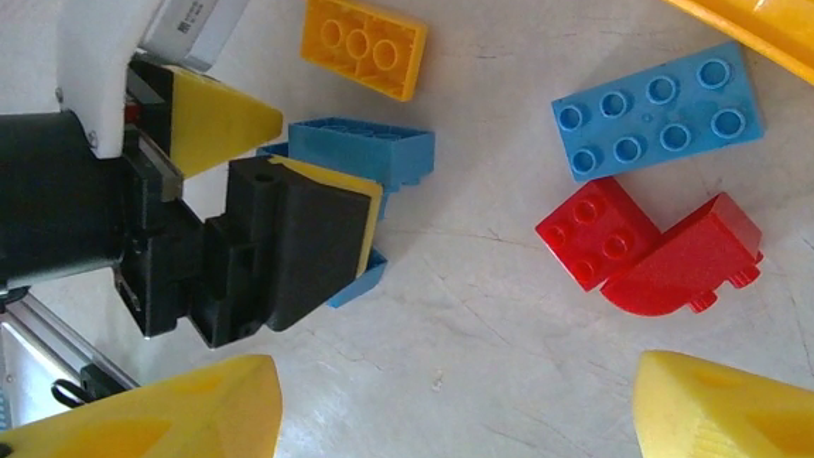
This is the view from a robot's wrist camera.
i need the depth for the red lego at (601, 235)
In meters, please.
Close to 0.202 meters.
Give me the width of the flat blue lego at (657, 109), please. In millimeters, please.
Probably around 31 millimeters.
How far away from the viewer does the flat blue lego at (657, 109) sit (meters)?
Roughly 0.185 meters from the viewpoint.
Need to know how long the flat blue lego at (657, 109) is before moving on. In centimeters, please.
It's 6.4 centimeters long.
